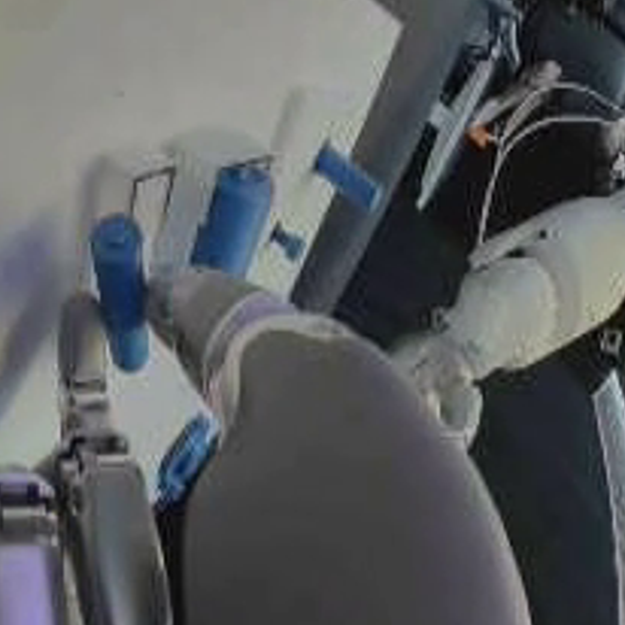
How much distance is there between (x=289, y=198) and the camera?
10.12 inches

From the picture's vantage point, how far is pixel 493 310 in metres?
0.427

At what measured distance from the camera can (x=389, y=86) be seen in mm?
374

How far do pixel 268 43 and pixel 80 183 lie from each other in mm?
96

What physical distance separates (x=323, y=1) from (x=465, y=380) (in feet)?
1.083

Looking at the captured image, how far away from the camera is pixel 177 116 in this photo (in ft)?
0.435

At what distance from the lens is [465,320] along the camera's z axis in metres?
0.444

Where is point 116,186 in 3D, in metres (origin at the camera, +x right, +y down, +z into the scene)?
(-0.055, -0.032, 0.111)

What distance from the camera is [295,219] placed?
294 mm

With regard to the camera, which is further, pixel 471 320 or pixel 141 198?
pixel 471 320

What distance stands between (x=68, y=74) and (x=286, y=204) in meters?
0.179

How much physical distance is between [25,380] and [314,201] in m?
0.240

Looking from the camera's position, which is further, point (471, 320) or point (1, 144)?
point (471, 320)

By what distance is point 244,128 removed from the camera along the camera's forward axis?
17.7 centimetres

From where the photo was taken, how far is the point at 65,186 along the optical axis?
100mm

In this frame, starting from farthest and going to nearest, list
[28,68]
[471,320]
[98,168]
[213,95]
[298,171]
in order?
[471,320] → [298,171] → [213,95] → [98,168] → [28,68]

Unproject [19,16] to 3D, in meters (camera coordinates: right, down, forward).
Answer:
(-0.055, -0.055, 0.066)

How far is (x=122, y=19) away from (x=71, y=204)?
0.045 metres

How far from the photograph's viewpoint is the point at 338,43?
0.225m

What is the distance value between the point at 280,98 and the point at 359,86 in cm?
11.7

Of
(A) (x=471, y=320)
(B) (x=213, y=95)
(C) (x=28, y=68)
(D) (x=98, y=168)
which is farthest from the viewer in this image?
(A) (x=471, y=320)

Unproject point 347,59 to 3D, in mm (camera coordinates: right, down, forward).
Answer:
(28, -124, 247)

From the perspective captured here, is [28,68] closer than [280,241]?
Yes
